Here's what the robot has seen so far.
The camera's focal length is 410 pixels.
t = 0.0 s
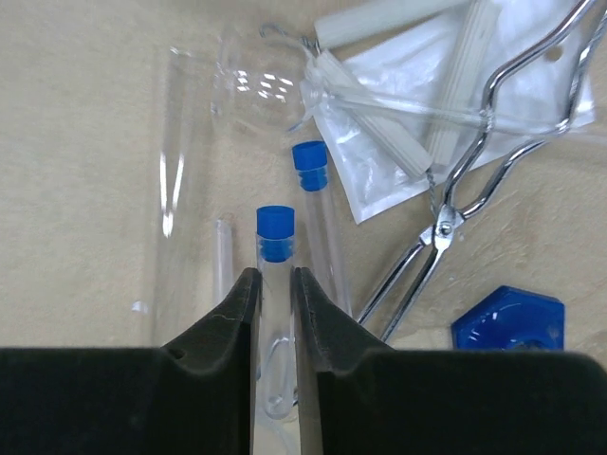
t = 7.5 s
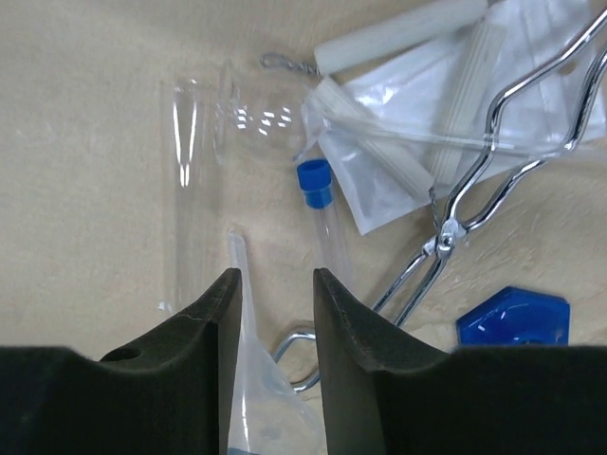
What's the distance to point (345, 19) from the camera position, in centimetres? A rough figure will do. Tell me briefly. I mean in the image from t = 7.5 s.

Approximately 14 cm.

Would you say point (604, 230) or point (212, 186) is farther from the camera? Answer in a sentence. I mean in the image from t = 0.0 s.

Point (604, 230) is more distant.

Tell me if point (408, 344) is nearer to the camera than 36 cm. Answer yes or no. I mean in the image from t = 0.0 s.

Yes.

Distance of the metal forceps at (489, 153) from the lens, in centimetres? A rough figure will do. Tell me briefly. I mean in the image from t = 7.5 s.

Somewhere near 16 cm.

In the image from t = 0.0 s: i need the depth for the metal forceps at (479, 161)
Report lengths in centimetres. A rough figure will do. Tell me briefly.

Maybe 16 cm.

